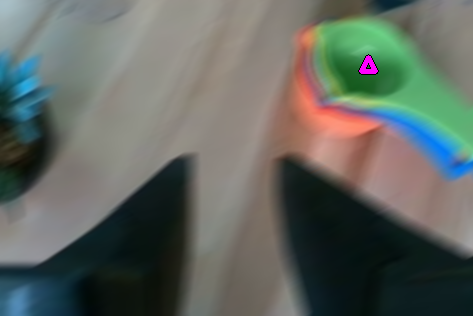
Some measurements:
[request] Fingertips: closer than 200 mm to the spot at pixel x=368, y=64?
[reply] Nope
